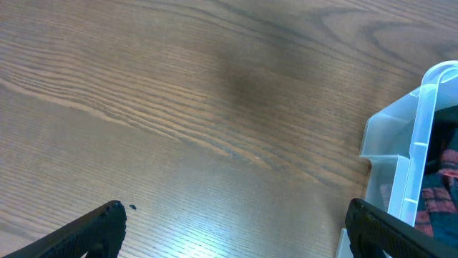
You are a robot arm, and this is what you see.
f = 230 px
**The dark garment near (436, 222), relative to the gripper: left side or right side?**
right

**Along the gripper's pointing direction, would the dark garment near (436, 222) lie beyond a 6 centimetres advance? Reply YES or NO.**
YES

